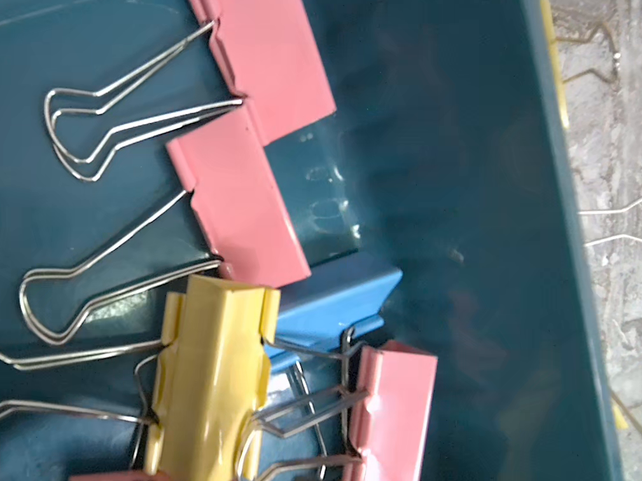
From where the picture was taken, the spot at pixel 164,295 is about 4.7 inches away.
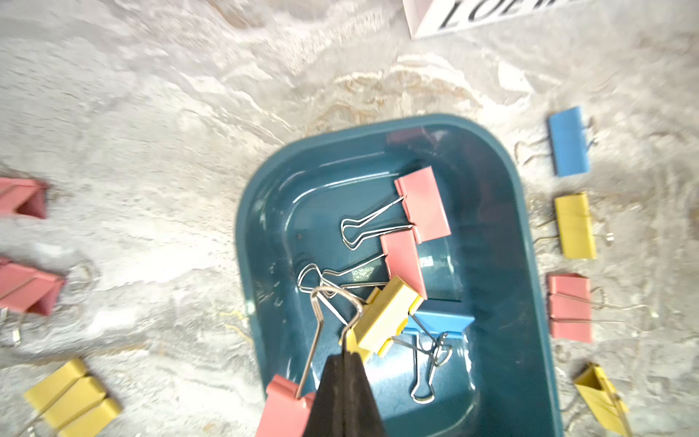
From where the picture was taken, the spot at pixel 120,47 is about 6.9 inches away.
